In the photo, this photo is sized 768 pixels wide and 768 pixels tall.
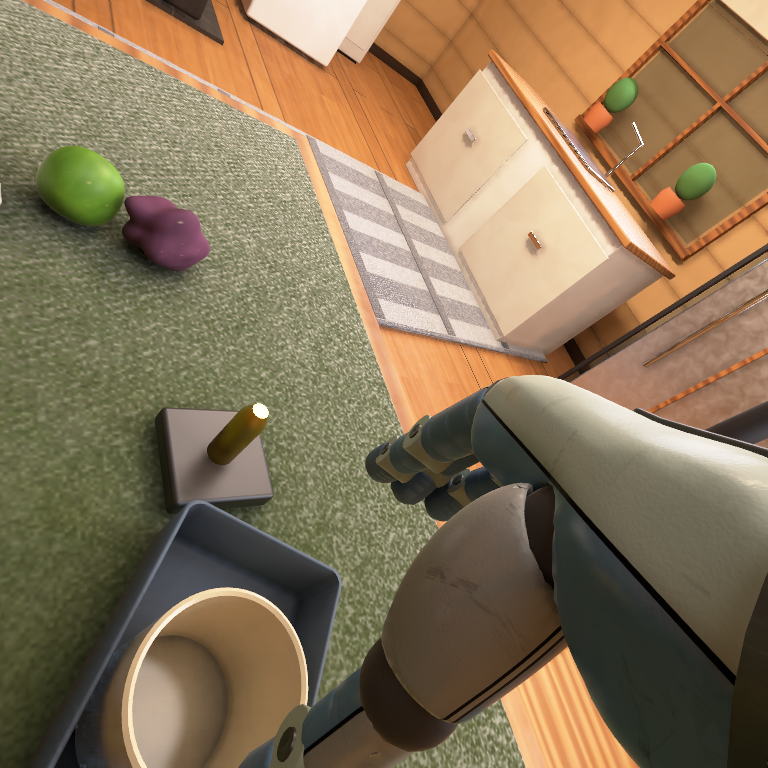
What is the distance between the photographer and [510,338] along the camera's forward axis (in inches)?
111.32

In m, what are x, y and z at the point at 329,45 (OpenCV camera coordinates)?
(-0.366, -2.272, 3.291)

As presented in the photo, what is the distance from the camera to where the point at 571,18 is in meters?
3.773

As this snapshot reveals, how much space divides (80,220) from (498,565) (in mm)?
475

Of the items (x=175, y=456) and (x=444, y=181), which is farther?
(x=444, y=181)

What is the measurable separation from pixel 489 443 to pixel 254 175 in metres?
0.663

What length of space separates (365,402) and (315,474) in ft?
0.414

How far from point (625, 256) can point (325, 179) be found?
155.2cm

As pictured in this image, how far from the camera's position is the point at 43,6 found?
0.576 meters

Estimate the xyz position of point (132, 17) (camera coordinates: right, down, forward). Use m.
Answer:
(-1.133, -1.651, 2.209)

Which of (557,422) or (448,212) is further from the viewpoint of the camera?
(448,212)

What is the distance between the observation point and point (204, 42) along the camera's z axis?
2.524 metres

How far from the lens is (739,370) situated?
218.9cm

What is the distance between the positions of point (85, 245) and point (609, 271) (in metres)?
2.559

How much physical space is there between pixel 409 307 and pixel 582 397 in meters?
2.295

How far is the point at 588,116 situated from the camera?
3333 millimetres

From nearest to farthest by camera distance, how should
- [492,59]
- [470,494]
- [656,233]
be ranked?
[470,494], [492,59], [656,233]

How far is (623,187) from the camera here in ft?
11.090

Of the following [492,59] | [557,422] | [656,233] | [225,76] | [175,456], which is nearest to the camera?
[557,422]

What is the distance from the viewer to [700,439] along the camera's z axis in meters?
0.069

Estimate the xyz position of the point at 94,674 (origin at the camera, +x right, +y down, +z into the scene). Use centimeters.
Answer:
(-13.8, 13.8, 23.3)

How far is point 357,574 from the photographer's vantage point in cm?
42.6

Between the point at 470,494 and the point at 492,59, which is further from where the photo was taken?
the point at 492,59
